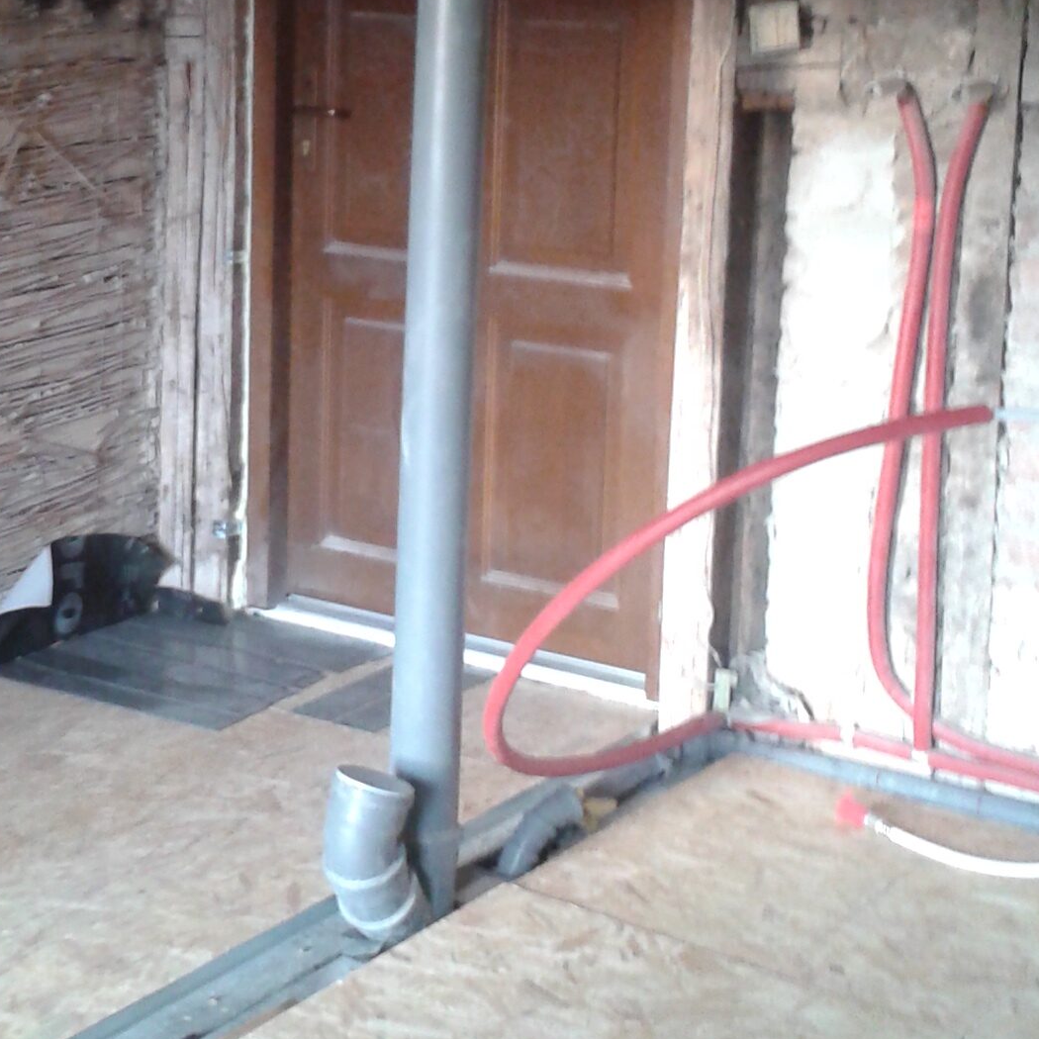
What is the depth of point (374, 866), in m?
3.10
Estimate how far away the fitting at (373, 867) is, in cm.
316.0
